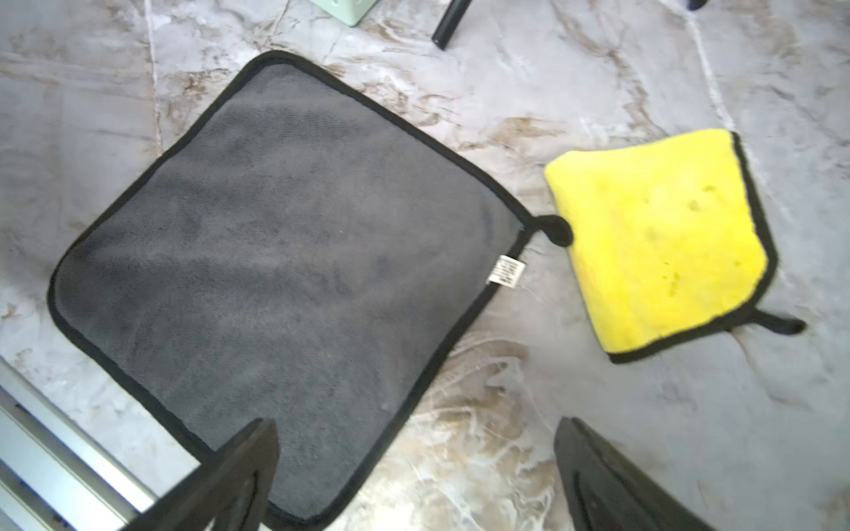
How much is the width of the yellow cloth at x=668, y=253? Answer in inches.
5.6 in

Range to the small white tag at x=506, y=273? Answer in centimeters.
24.3 cm

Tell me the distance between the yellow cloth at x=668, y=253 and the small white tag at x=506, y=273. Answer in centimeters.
12.6 cm

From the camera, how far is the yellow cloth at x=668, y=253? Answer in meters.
0.233 m

